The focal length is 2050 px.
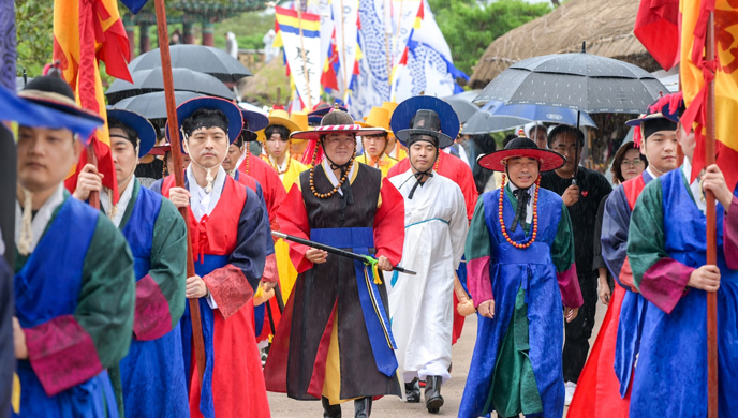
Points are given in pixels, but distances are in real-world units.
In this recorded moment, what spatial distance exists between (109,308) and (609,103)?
8.24 metres

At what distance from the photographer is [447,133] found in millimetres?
15094

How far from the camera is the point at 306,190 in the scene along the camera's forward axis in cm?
1267

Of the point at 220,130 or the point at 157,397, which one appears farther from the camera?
the point at 220,130

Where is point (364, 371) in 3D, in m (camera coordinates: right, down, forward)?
(-0.03, 0.96, 12.05)

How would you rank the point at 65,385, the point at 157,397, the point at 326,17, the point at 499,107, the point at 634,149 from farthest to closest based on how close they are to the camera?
the point at 326,17
the point at 499,107
the point at 634,149
the point at 157,397
the point at 65,385

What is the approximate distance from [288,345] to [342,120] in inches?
61.3

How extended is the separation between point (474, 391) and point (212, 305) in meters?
2.82

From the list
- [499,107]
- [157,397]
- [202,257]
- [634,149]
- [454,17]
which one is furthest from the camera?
[454,17]

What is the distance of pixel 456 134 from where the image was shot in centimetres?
1508

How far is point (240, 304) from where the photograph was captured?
30.8 ft

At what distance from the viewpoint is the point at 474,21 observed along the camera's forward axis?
43.5 metres

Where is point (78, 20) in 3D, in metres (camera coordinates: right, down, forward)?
(-1.14, -0.74, 8.00)

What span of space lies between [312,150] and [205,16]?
125 ft

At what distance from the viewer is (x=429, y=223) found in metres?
14.9

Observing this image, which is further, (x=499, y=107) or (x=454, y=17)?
(x=454, y=17)

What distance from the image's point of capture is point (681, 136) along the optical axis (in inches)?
344

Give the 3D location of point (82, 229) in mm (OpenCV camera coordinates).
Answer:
(-788, 57, 5613)

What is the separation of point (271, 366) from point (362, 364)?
69 centimetres

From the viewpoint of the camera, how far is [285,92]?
6311 centimetres

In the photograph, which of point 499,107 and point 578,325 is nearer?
point 578,325

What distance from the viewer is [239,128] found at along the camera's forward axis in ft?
34.7

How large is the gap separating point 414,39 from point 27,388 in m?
23.9
